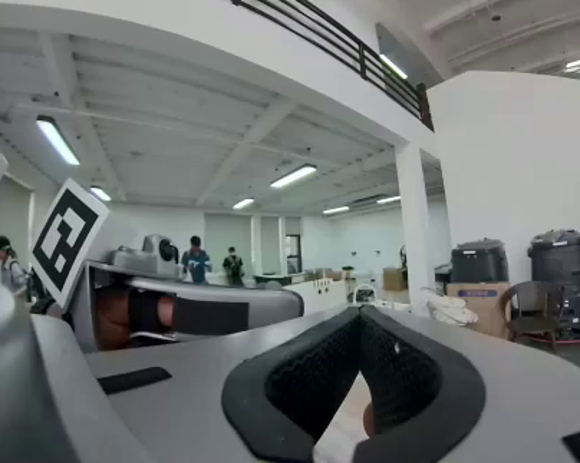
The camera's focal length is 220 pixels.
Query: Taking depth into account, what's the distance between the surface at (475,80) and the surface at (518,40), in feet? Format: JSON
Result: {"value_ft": 12.1}
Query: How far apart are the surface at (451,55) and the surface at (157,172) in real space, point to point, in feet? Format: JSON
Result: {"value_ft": 23.3}
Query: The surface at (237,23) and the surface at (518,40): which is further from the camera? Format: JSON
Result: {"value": "surface at (518,40)"}
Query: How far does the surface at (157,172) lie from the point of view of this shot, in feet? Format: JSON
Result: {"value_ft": 11.8}
